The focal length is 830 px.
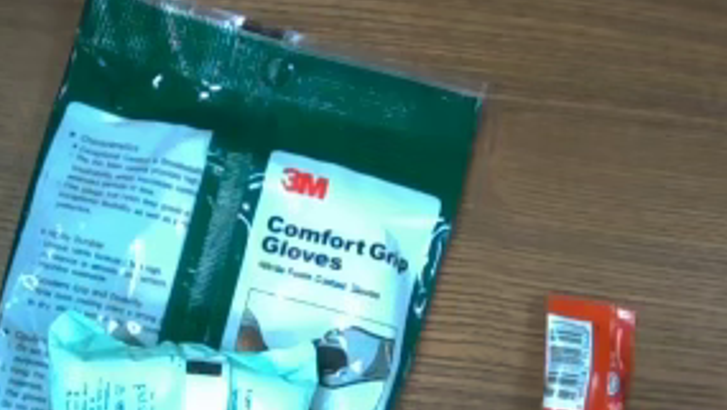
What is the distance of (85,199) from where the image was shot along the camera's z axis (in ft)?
0.867

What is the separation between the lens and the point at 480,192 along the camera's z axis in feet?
0.979

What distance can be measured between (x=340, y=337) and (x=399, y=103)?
0.279 ft

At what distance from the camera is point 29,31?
28.6 centimetres

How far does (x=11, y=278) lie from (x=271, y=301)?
0.269 feet

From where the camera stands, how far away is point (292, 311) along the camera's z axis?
0.875 feet

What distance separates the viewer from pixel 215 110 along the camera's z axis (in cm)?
28.0

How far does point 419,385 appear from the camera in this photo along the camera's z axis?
283 millimetres

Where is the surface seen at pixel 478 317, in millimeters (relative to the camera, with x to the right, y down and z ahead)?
(40, 40, 290)

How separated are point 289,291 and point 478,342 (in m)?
0.070

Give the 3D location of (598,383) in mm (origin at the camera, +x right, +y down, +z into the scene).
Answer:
(80, 61, 281)

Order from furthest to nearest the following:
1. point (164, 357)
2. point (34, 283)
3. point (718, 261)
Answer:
point (718, 261)
point (34, 283)
point (164, 357)

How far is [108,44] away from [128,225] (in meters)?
0.064

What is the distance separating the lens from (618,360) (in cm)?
28.9

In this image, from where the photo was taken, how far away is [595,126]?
1.016 ft

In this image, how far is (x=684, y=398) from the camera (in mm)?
296

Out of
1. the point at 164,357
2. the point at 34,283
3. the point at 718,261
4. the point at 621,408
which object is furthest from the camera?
the point at 718,261

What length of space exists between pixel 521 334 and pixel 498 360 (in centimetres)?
1.2

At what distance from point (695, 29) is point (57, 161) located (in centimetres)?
23.8

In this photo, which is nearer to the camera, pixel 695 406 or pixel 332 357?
pixel 332 357

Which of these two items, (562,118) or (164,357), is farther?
(562,118)

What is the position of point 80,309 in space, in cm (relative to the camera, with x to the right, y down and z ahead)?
(-9.0, 3.3, 25.9)

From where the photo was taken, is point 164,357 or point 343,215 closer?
point 164,357
